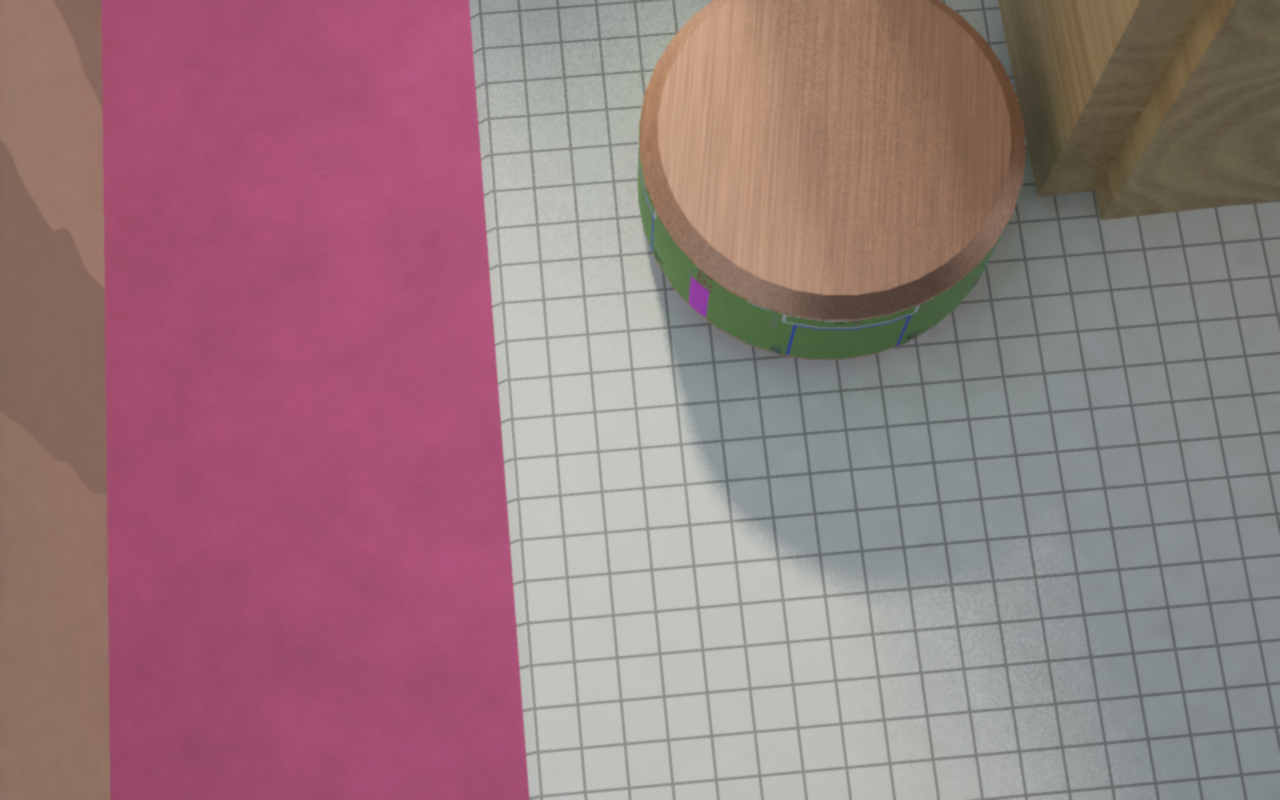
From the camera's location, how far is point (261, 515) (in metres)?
1.335

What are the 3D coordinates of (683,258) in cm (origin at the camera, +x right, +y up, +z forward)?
(0.9, 3.1, 41.6)

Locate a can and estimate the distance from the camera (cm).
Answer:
[827,169], 41.4 cm

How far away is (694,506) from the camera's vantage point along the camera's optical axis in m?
0.428

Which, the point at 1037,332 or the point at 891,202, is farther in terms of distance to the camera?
the point at 1037,332

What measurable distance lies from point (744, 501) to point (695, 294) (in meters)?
0.047

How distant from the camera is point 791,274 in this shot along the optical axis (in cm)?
40.7

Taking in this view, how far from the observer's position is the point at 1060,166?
432mm

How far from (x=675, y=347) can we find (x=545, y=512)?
49 mm

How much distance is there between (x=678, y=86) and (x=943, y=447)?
10.0cm

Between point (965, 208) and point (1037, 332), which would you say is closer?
point (965, 208)

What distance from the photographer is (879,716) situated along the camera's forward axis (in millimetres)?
414

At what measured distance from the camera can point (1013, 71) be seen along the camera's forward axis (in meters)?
0.456

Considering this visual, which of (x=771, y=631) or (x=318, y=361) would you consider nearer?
(x=771, y=631)

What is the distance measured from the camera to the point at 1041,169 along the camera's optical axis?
0.442 metres

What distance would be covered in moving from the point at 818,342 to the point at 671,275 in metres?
0.037

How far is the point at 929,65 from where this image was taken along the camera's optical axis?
0.422m

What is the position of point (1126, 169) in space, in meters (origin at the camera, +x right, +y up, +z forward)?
(0.108, 0.051, 0.426)
